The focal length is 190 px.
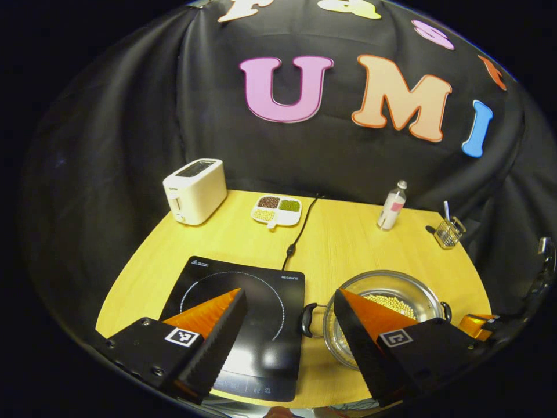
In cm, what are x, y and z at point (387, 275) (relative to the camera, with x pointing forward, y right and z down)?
(32.6, 23.1, 16.3)

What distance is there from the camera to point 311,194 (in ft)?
2.313

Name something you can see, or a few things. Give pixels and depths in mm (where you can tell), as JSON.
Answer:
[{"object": "pot", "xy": [384, 293], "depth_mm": 335}, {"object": "glass holder", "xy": [447, 231]}, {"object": "white toaster", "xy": [195, 190], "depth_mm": 486}, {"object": "small bottle", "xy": [391, 205], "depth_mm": 503}, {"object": "cooktop", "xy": [261, 310], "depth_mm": 289}]

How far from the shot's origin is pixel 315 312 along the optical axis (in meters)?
0.328

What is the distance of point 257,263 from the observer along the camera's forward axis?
444 millimetres

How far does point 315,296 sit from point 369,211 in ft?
1.480

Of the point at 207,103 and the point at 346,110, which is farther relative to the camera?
the point at 207,103

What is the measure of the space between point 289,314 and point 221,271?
0.558 ft

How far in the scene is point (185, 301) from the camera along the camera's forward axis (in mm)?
287

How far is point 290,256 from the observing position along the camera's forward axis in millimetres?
467

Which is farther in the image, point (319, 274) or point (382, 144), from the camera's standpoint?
point (382, 144)

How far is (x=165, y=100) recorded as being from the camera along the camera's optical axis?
1.706 ft

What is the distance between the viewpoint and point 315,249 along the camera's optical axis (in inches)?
19.33

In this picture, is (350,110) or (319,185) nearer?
(350,110)

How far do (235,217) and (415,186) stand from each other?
26.96 inches

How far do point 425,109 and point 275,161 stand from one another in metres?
0.566

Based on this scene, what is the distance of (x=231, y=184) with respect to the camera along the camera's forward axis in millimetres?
753

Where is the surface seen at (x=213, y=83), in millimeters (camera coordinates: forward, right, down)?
(498, -245, -512)
